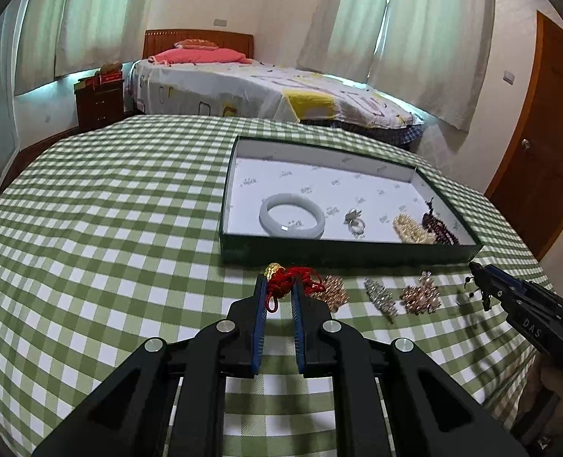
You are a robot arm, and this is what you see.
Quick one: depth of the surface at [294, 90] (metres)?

0.599

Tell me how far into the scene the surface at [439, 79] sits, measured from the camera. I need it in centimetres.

111.7

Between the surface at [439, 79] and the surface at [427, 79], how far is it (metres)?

0.095

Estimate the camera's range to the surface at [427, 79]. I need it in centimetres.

117.2

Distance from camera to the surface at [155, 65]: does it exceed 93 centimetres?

yes

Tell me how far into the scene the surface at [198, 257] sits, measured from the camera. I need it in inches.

7.5

